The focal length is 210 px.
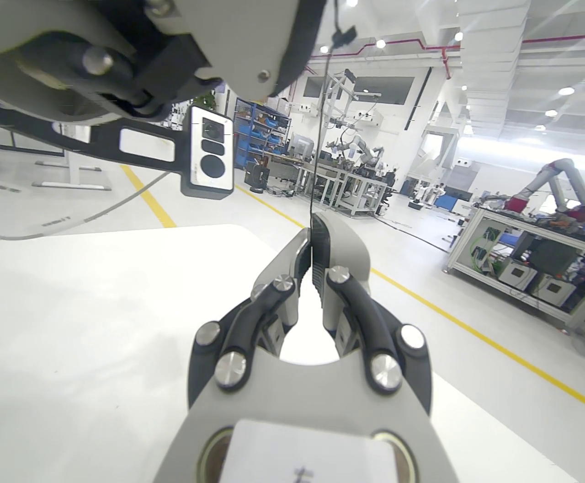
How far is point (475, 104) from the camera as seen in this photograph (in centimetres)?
539.9

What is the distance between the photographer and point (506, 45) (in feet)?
12.12

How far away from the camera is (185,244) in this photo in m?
0.51

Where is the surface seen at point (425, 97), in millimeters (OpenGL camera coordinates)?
(3220, 3589, -5667)

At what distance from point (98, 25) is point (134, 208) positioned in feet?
8.46

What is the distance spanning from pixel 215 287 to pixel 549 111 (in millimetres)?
7992

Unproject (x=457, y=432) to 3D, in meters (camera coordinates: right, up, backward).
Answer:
(0.209, -0.292, -0.288)

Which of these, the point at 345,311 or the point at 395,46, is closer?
the point at 345,311

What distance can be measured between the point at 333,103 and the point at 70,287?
4.69m

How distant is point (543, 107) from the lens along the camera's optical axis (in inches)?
191.89

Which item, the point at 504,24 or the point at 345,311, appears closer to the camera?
the point at 345,311

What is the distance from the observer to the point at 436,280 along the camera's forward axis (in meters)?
2.38

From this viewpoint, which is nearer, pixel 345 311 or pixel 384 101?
pixel 345 311

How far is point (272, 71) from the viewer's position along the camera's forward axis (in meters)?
0.09

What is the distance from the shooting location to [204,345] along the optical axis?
0.07m

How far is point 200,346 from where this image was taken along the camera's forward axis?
0.07m

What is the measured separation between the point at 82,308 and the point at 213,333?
36.9 centimetres
